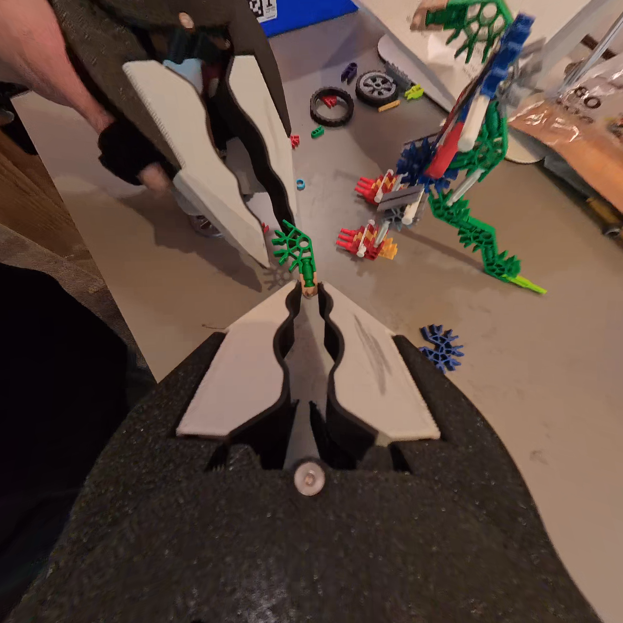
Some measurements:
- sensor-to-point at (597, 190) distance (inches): 8.9
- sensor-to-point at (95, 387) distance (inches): 10.6
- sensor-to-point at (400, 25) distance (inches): 7.0
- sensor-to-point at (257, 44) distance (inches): 5.5
